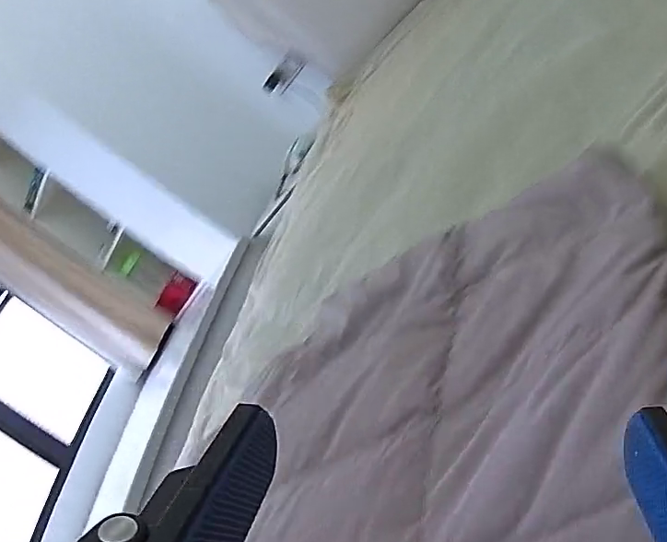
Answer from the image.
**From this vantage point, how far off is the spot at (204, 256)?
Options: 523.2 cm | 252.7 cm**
252.7 cm

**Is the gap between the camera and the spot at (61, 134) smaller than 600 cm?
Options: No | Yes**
Yes

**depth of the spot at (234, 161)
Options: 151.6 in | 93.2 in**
93.2 in

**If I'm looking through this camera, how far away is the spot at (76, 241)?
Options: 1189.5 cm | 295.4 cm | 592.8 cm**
295.4 cm

